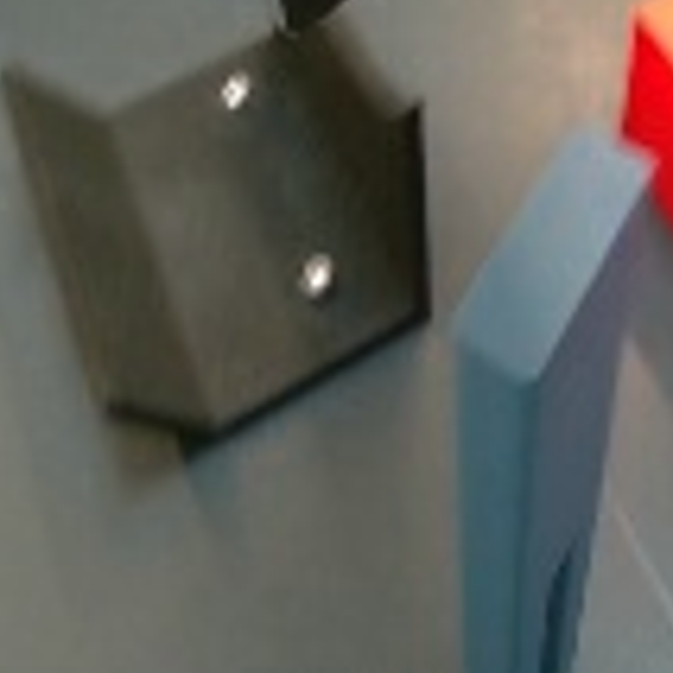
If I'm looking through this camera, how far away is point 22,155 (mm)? around 342 mm
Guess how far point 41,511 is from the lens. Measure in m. around 0.322 m
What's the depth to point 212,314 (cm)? around 33.9 cm
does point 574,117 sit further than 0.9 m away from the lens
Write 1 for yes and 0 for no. 0
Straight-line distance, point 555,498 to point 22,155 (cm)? around 22.3 cm
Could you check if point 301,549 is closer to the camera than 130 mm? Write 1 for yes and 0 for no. 0
